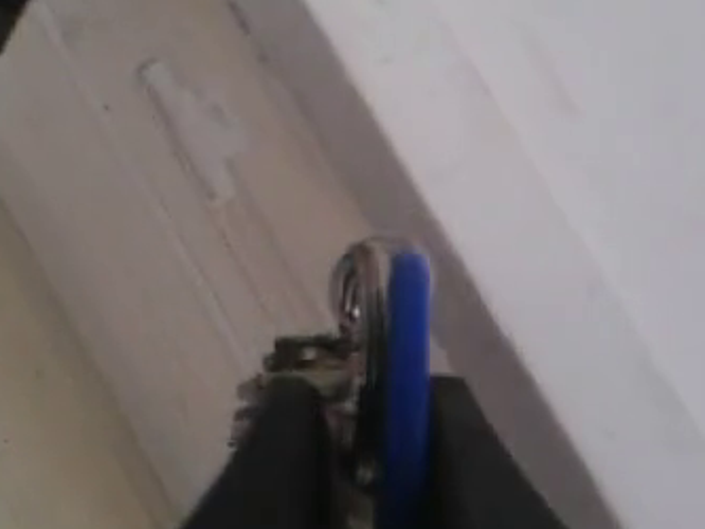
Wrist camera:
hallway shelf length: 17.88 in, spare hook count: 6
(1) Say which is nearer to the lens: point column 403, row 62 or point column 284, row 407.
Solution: point column 284, row 407
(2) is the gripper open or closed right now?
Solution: mostly closed, holding something
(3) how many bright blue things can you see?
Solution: there's just one bright blue thing.
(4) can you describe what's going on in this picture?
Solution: dark gripper fingers at the bottom are holding a bunch of metal keys with a ring and a bright blue piece. behind them are pale, off-white painted surfaces running diagonally, with a shallow recessed mark on one of them. the image is a bit blurry.
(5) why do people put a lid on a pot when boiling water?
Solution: it traps the heat so the water boils faster.
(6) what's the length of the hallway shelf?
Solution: 17.88 in
